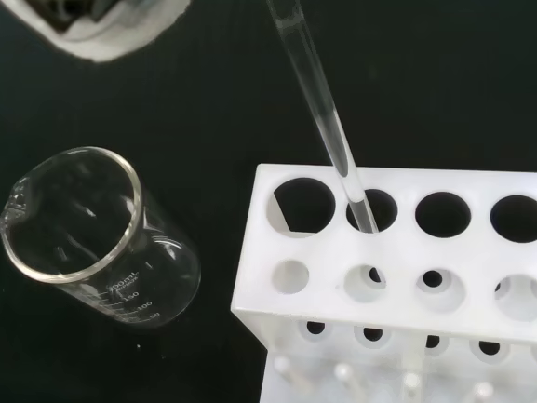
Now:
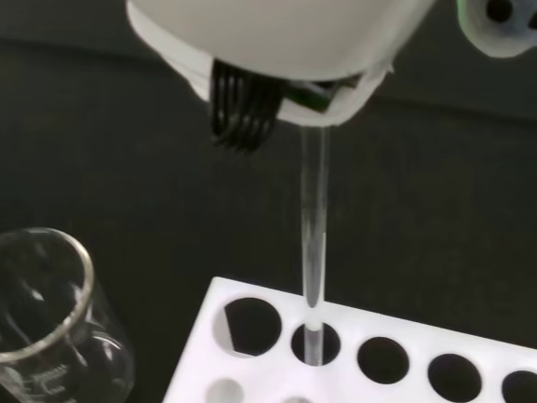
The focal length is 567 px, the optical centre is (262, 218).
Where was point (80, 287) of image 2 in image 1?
[131, 197]
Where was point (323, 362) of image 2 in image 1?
[379, 228]
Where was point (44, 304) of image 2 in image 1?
[101, 220]
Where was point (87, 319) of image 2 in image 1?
[145, 226]
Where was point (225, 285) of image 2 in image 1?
[271, 170]
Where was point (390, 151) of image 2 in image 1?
out of view
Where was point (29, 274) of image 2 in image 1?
[79, 194]
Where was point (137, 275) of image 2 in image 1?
[182, 177]
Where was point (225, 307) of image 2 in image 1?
[275, 192]
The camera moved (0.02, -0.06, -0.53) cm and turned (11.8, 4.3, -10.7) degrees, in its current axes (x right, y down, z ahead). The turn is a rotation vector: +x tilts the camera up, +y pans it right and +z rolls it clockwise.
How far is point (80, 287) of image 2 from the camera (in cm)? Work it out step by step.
Same point in image 1: (131, 197)
Lens distortion: small
With the camera's turn undone = (131, 197) rotated by (-11.8, -4.3, 10.7) degrees = (79, 286)
Disparity in x = 79 − 80 = -1 px, too small to triangulate
Depth ≈ 28.2 cm
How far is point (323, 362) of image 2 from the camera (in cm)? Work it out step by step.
Same point in image 1: (379, 228)
Lens distortion: small
With the camera's turn undone = (379, 228) rotated by (-11.8, -4.3, 10.7) degrees = (323, 364)
Disparity in y = 364 − 362 = 2 px, too small to triangulate
Depth ≈ 23.3 cm
